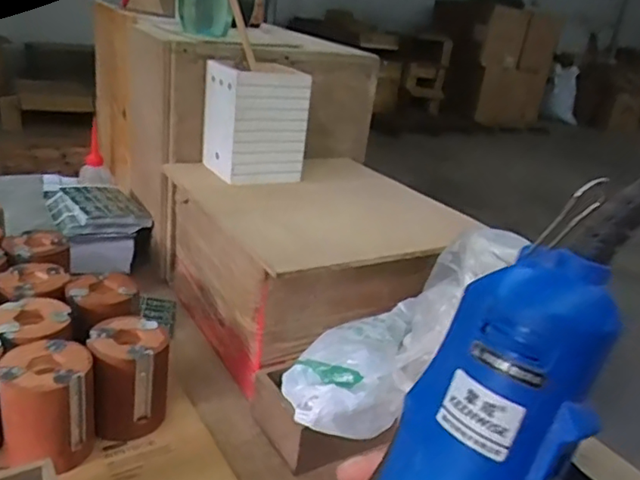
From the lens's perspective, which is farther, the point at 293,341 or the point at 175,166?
the point at 175,166

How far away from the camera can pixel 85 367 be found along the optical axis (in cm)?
53.8

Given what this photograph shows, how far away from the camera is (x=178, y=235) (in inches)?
33.59

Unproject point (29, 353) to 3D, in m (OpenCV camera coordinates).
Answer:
(-0.270, 0.106, 0.542)

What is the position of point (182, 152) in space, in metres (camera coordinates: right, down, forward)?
(-0.197, -0.125, 0.835)

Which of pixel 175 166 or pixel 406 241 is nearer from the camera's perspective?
pixel 406 241

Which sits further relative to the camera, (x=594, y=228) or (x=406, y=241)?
(x=406, y=241)

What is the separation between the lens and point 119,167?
106.8cm

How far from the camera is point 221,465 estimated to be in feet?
1.884

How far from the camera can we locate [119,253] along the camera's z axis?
90.9 cm

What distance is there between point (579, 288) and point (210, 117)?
713mm

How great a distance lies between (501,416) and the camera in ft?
0.530

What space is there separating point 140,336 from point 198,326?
0.203 meters

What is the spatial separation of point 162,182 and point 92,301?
0.845ft

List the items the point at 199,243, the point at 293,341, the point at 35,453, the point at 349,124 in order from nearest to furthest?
the point at 35,453
the point at 293,341
the point at 199,243
the point at 349,124

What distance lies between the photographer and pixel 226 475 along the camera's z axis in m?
0.561

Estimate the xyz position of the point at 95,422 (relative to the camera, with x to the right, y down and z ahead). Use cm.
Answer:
(-22.2, 18.1, 57.6)

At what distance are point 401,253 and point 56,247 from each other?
0.435 meters

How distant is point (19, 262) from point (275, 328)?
33.6 centimetres

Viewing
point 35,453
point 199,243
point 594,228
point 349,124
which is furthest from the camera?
point 349,124

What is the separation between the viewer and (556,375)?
0.157 m

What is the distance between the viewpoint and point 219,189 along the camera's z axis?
0.748m

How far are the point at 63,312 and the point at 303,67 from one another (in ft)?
1.596
